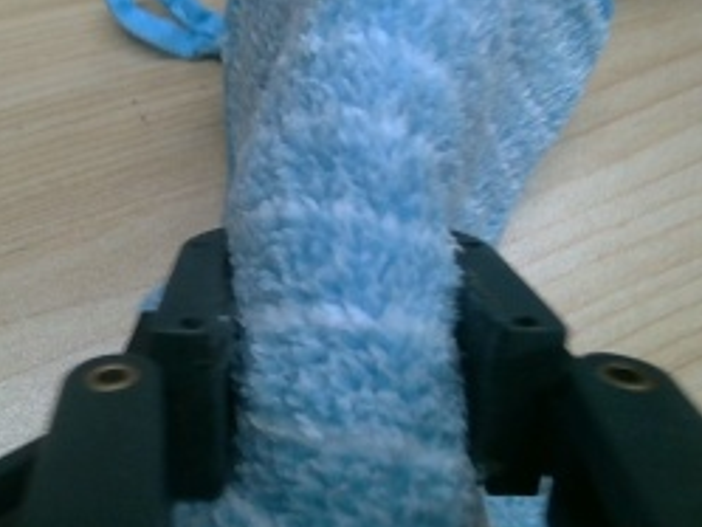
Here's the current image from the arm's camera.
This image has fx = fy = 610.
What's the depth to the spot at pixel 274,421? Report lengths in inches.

3.1 inches

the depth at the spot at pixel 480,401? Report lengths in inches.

3.2 inches

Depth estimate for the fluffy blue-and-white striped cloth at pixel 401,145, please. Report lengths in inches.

3.6 inches

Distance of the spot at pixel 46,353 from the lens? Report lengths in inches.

5.1 inches

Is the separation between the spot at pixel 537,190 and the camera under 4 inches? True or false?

false

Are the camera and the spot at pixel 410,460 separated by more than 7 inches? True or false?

false

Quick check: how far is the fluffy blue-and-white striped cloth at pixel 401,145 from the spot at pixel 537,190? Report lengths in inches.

3.5 inches

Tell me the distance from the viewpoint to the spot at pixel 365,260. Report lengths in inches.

3.4 inches

